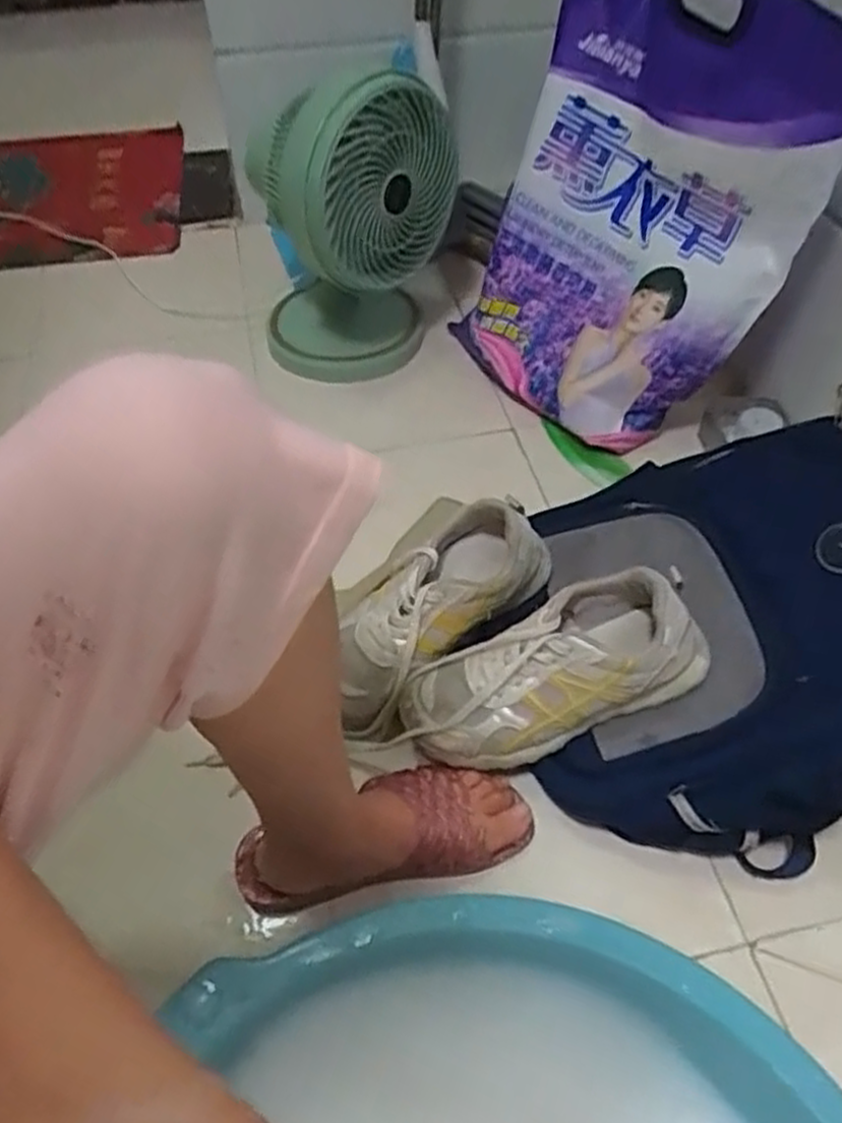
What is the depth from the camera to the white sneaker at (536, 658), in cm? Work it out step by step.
Opposite edges: (409, 736), (688, 610)
True size parallel to the image plane ≈ 25.2 cm
Apparent size = √((688 - 409)² + (736 - 610)²) = 306 px
Focal length ≈ 780 px
Depth = focal length × true size / apparent size = 780 × 25.2 / 306 = 64.2 cm
